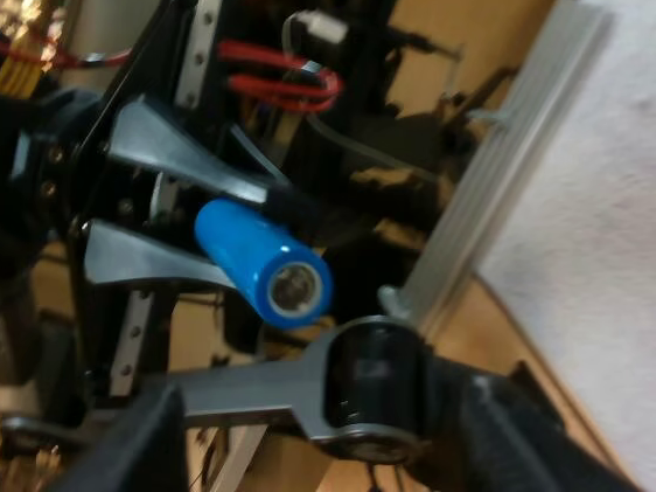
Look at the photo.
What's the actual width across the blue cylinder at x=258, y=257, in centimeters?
2.0 cm
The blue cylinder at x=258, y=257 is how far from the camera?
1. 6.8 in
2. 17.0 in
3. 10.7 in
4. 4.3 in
1.
